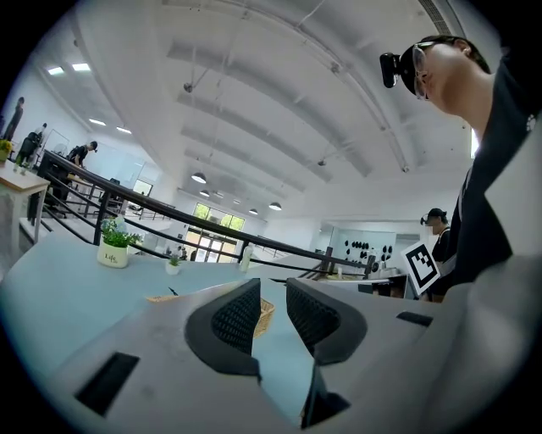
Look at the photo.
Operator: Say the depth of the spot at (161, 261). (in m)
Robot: 0.495 m, roughly.
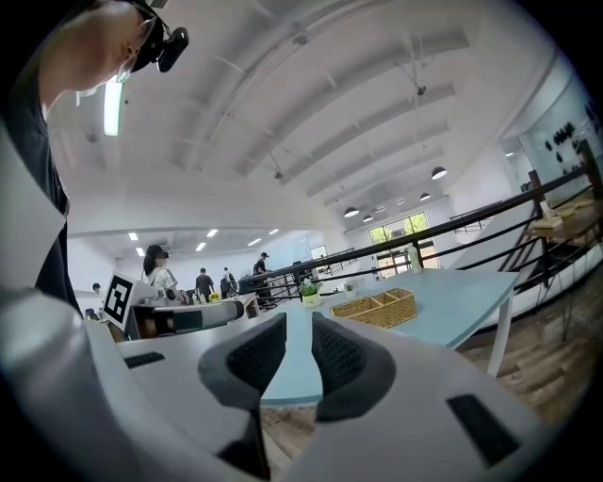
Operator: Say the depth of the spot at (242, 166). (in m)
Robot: 3.118 m, roughly.
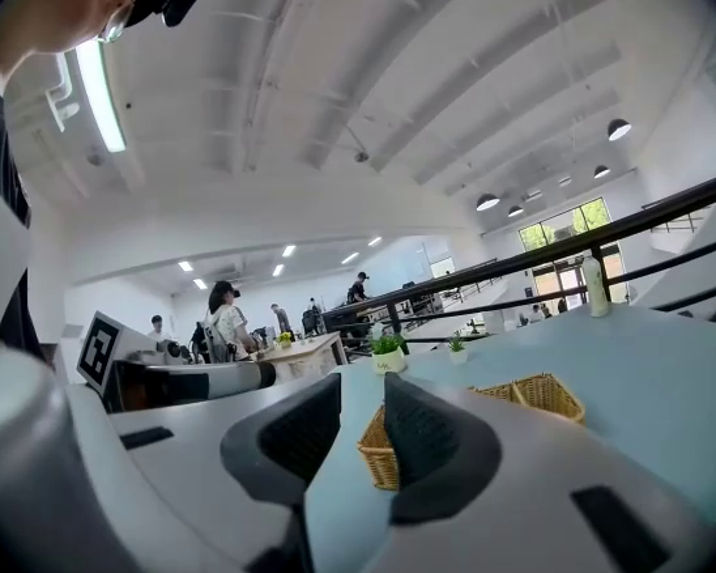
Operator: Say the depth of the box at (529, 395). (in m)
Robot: 0.238 m, roughly.
